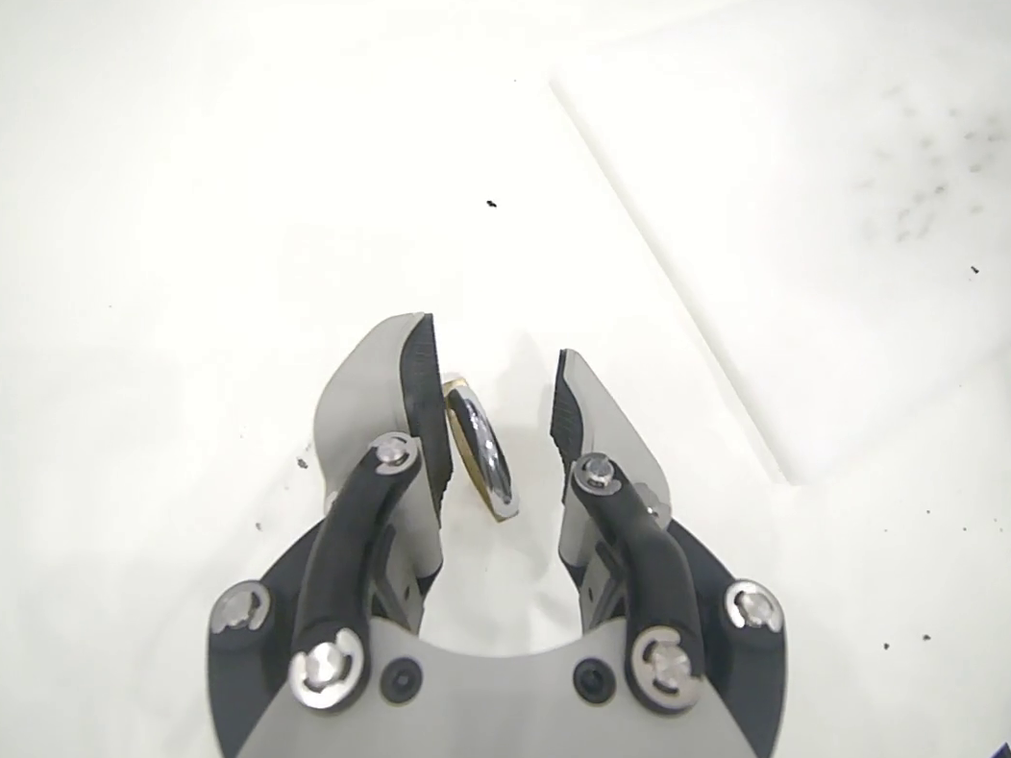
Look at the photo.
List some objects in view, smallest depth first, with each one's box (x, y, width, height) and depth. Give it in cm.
black plastic part: [380, 657, 43, 48], 6.1 cm
black plastic part: [573, 657, 43, 48], 6.2 cm
black plastic part: [292, 450, 130, 202], 6.6 cm

